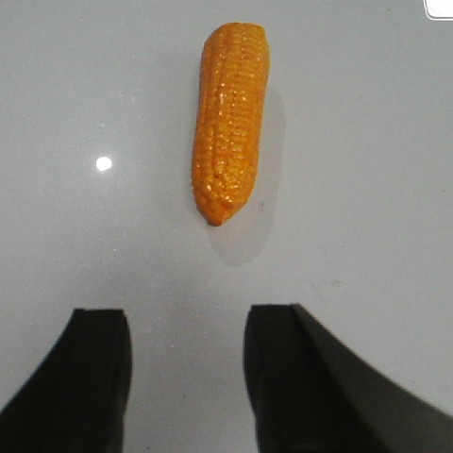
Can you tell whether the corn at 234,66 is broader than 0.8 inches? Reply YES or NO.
YES

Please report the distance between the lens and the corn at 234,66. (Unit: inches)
Approximately 11.0 inches

